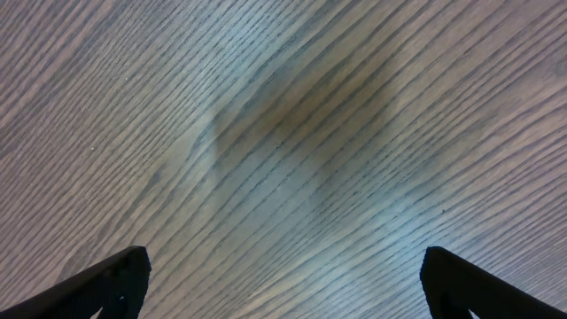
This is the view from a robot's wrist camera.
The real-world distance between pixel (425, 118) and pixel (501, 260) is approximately 127 mm.
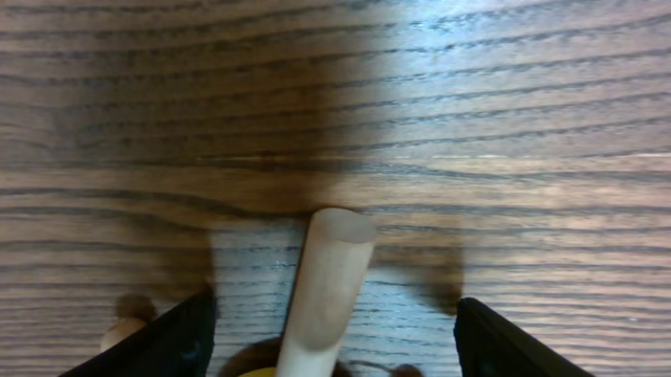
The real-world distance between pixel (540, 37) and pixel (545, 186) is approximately 37 mm.
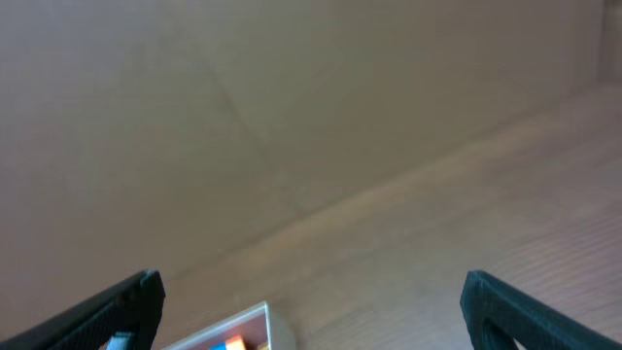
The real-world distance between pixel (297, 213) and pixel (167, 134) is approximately 310 mm.
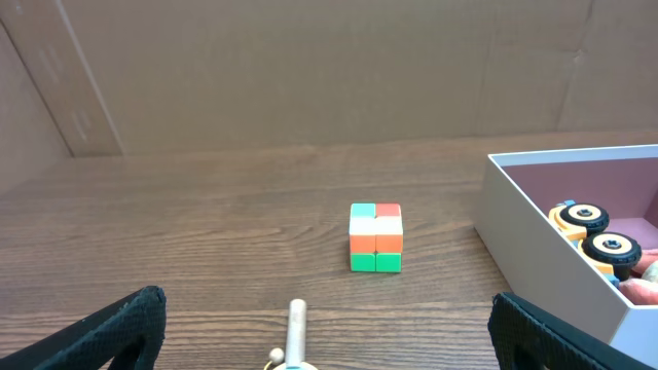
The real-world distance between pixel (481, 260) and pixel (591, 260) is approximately 96 mm.
